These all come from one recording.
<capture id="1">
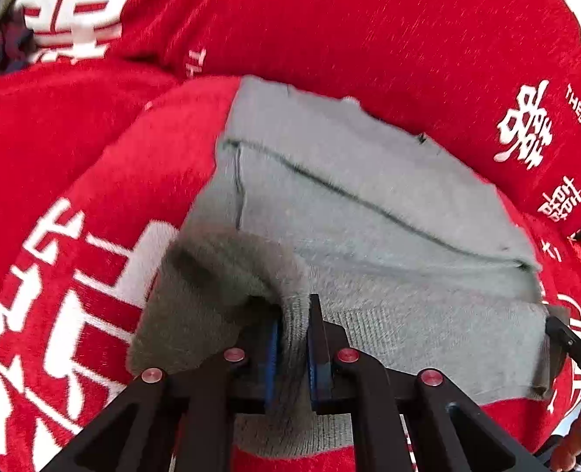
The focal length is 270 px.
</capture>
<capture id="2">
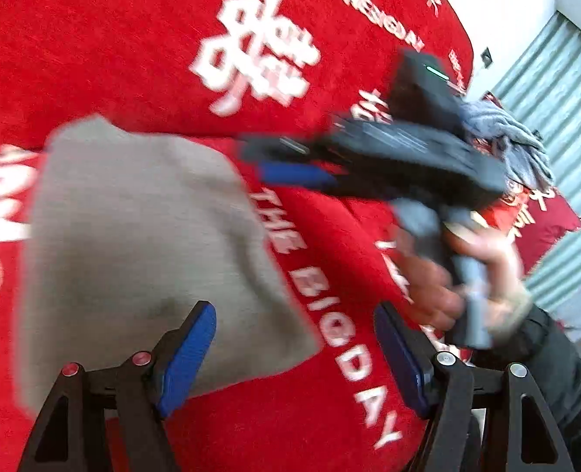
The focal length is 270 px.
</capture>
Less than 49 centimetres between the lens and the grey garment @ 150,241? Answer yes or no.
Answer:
Yes
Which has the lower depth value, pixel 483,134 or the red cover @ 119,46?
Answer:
The red cover @ 119,46
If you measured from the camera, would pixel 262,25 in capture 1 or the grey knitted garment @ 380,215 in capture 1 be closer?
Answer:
The grey knitted garment @ 380,215 in capture 1
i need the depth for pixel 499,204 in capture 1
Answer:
About 32.1 centimetres
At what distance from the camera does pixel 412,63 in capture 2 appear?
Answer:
About 14.3 centimetres
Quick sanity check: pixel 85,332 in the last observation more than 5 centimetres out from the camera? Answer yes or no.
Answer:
Yes
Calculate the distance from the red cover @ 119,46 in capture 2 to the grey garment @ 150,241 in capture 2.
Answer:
About 22.0 centimetres
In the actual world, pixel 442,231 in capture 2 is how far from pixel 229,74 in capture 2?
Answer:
About 30.6 centimetres
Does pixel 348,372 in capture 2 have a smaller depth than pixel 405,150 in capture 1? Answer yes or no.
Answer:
Yes
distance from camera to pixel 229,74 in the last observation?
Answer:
About 29.5 centimetres
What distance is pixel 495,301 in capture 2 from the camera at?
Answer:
About 15.9 centimetres
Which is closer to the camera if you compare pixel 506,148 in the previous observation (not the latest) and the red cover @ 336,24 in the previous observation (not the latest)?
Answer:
The red cover @ 336,24 in the previous observation (not the latest)
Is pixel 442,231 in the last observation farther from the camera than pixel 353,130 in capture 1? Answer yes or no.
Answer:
No
